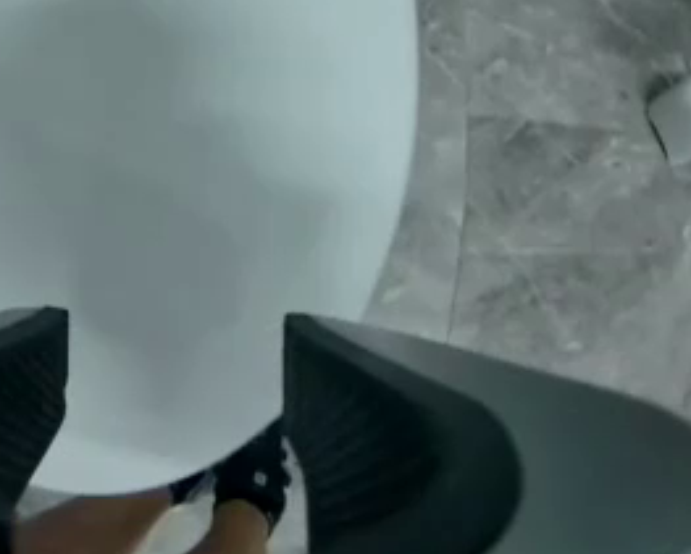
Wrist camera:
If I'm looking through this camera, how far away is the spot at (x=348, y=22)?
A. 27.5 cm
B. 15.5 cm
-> B.
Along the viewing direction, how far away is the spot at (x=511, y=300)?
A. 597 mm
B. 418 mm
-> A.
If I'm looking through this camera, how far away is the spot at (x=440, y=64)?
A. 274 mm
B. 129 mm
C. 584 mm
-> C.
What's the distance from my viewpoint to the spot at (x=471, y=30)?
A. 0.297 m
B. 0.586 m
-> B.
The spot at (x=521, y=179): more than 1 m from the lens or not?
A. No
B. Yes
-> A.
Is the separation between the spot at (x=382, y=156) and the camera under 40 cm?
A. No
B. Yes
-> B.
